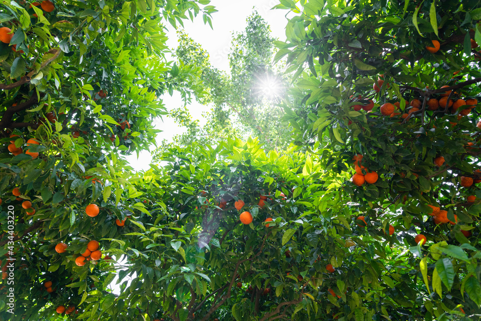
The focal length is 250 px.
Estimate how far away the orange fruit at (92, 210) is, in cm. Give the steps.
Opposite edges: (85, 210), (99, 210)
True span ≈ 8.7 cm
Span in pixels = 99 - 85 = 14 px
Distance from the camera = focal length · true span / span in pixels = 250 · 8.7 / 14 = 155.4 cm
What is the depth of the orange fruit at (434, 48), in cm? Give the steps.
Opposite edges: (438, 41), (429, 51)
True span ≈ 6.9 cm
Span in pixels = √((438 - 429)² + (51 - 41)²) = 13 px
Distance from the camera = focal length · true span / span in pixels = 250 · 6.9 / 13 = 132.7 cm
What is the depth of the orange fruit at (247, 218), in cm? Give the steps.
Opposite edges: (239, 217), (252, 217)
True span ≈ 8.3 cm
Span in pixels = 252 - 239 = 13 px
Distance from the camera = focal length · true span / span in pixels = 250 · 8.3 / 13 = 159.6 cm
